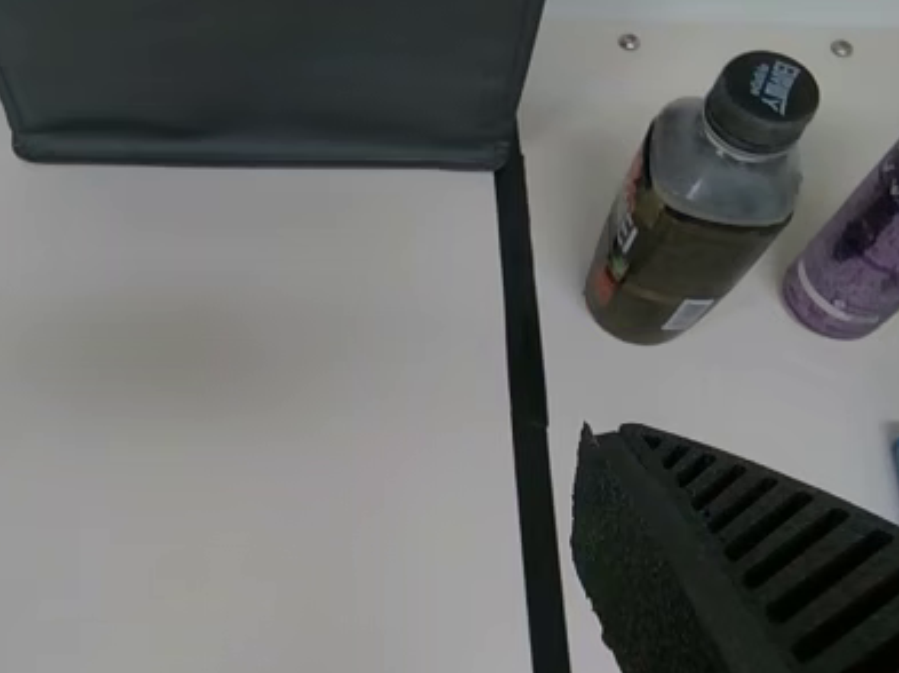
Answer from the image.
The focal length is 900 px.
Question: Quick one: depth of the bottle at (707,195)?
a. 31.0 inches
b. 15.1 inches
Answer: b

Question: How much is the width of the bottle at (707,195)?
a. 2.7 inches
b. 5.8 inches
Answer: a

